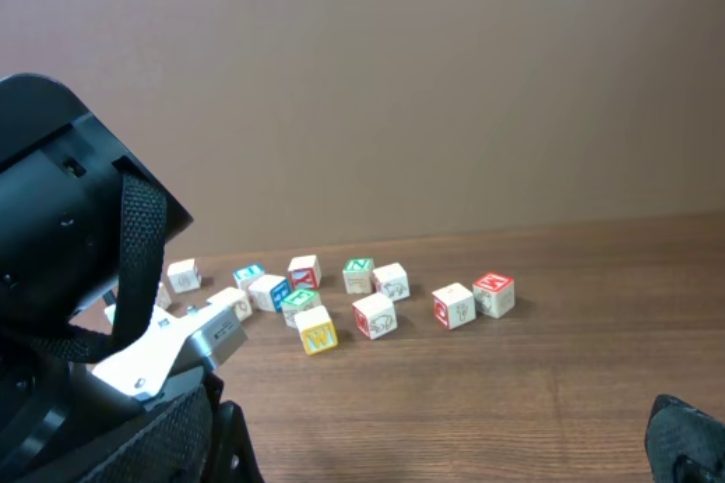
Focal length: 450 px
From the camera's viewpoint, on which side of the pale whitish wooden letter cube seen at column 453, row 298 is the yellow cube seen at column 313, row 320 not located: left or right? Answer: right
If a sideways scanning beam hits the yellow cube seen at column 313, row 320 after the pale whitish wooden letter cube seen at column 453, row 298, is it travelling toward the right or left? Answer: left
